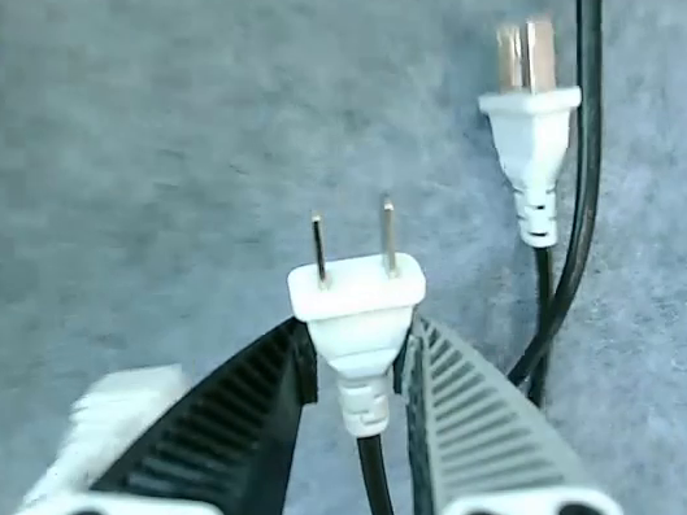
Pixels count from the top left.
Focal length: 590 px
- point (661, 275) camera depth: 16.1 cm
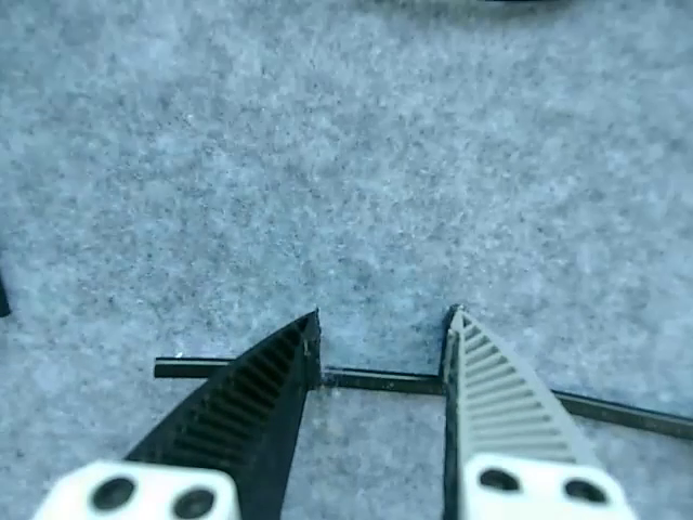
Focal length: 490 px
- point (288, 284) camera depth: 13.2 cm
